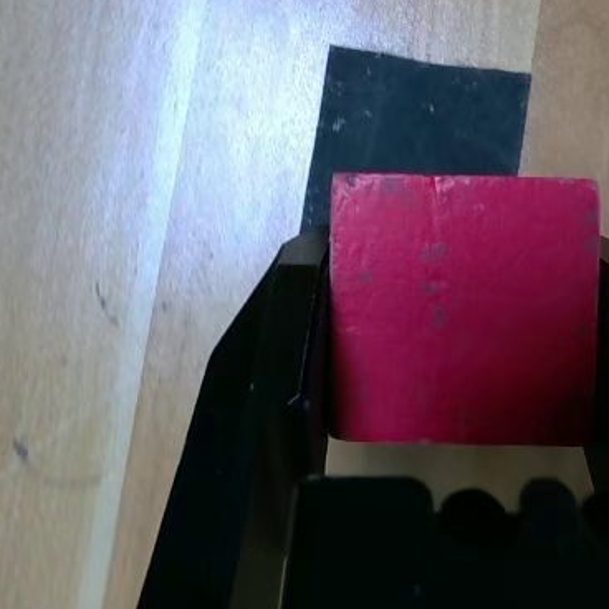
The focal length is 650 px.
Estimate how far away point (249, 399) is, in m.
0.082
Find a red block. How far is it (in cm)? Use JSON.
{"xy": [467, 275], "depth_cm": 10.3}
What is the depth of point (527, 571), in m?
0.053
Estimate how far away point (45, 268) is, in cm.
15.6
